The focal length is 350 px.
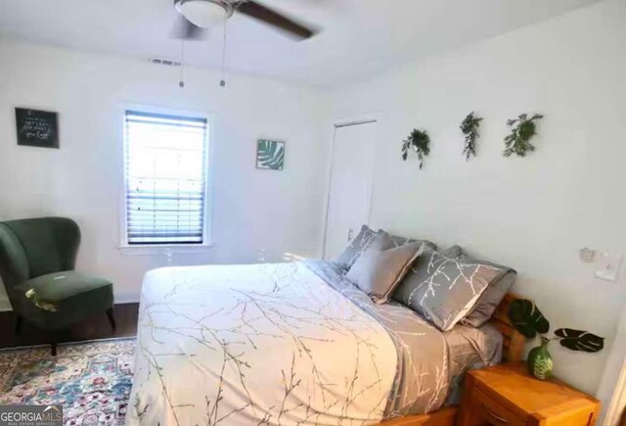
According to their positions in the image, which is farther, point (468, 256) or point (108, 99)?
point (108, 99)

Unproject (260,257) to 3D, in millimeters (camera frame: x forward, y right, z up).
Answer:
(4074, -617, -519)

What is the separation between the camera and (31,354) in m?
2.49

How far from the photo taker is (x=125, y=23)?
2375 millimetres

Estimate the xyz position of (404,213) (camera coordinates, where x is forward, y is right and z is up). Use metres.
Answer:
(2.97, 0.79, 0.00)

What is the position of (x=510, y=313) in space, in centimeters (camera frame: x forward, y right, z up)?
(192, 109, -56)

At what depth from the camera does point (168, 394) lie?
136cm

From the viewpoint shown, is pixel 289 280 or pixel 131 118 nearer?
pixel 289 280

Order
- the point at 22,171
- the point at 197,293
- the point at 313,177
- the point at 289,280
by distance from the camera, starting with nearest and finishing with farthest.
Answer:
1. the point at 197,293
2. the point at 289,280
3. the point at 22,171
4. the point at 313,177

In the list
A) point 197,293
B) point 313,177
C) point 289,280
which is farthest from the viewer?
point 313,177

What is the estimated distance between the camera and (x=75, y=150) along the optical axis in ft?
10.5

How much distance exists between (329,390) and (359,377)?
16 cm

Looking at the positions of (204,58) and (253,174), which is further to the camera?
(253,174)

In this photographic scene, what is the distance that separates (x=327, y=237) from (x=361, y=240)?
1.26 metres

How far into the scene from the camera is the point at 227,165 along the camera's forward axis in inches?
147

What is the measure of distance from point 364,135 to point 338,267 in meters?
1.41

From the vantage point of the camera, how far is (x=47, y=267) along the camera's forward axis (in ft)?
9.55

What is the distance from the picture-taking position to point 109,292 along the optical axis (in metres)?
2.81

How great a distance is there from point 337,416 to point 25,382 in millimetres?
2000

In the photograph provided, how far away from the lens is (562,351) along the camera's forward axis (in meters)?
1.84

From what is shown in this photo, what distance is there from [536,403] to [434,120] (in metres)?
1.95

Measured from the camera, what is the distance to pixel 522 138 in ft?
6.67

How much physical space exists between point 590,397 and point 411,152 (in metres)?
1.94
